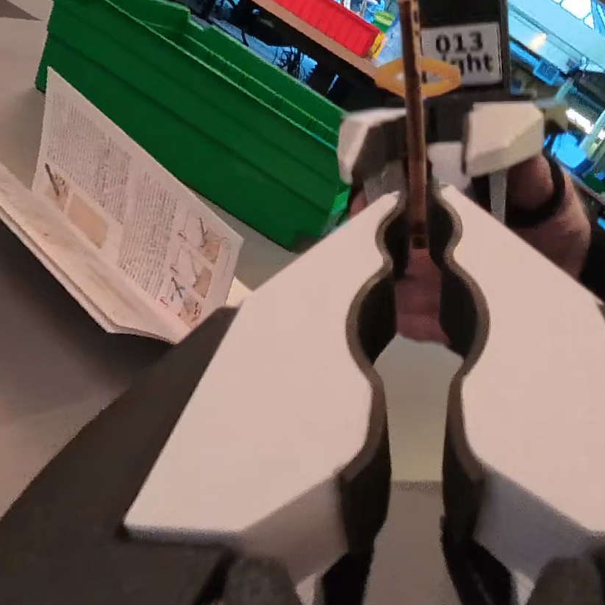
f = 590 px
### From the camera's viewpoint, is the green bin at (201, 97) closer in than the thin wooden strip at (413, 128)?
no

### The open booklet at (116, 219): more than 70 cm from the lens or not?
no

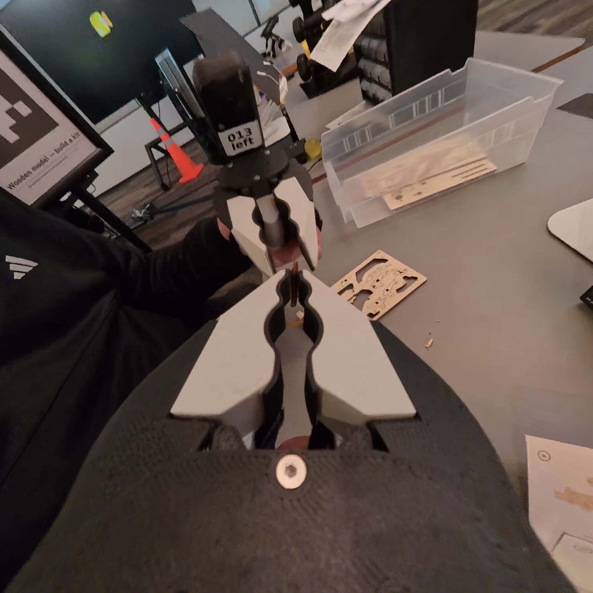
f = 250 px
### From the camera's viewpoint, is the cut-out sheet at (381, 283) closer in than pixel (360, 102)?
yes

### Pixel (432, 212): more than 20 cm from the lens or not?
yes

